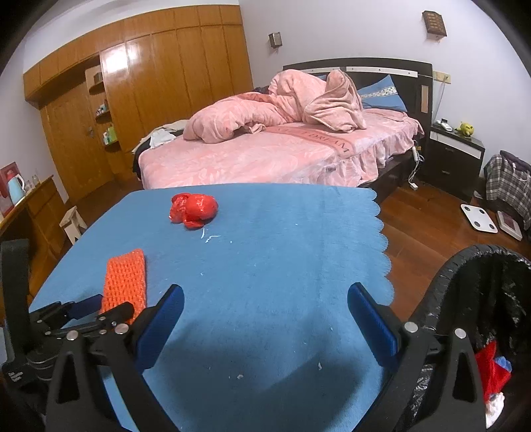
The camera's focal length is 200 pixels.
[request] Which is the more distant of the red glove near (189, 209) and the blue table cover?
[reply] the red glove
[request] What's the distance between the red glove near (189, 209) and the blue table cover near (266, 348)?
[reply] about 21.5 cm
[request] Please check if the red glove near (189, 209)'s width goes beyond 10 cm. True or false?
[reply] false
